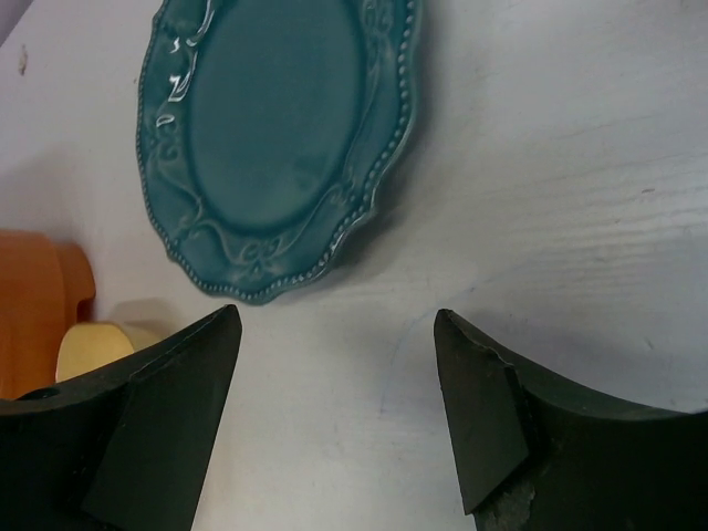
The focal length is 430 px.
Query: Distance of the plastic bin at pixel 40,288 relative to the small yellow plate at pixel 93,345?
Result: 8.2 centimetres.
Query: From the camera's point of view, which is nearer: pixel 462,136 or the small yellow plate at pixel 93,345?
Result: Pixel 462,136.
Query: How much farther away does pixel 30,212 sit than the scalloped teal plate at pixel 278,145?
Result: 24.7 centimetres.
Query: camera to the plastic bin at pixel 40,288 distance pls
Result: 33.5 centimetres.
Query: Please report how much more distance separates the camera from pixel 372,143 than from pixel 132,385.
Result: 9.2 centimetres.
Query: I'm trying to figure out if pixel 31,311 or pixel 382,406 is closer to the camera. Which?
Result: Pixel 382,406.
